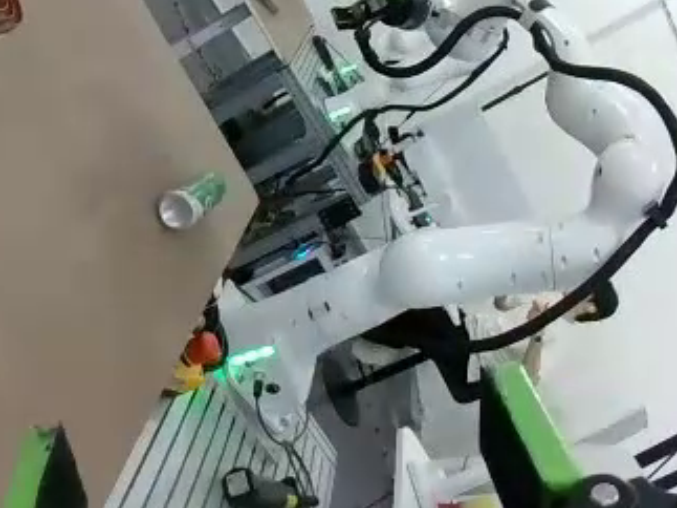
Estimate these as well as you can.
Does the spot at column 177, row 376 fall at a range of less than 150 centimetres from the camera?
yes

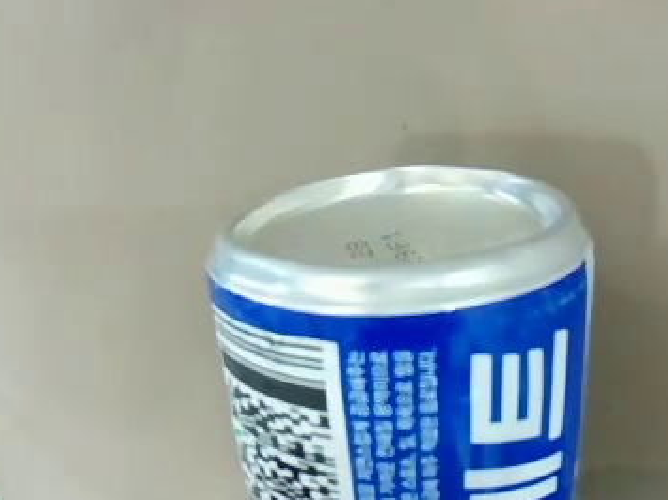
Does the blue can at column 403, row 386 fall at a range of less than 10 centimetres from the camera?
yes

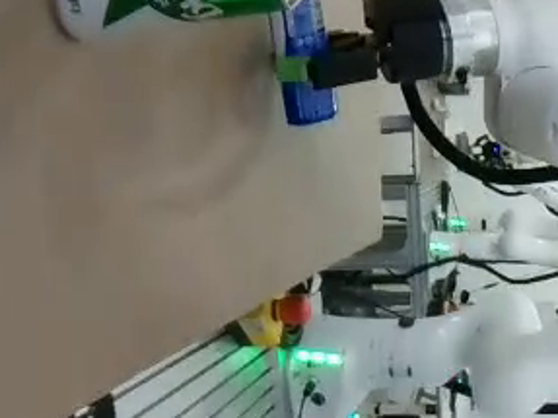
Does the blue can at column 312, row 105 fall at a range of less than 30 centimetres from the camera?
no

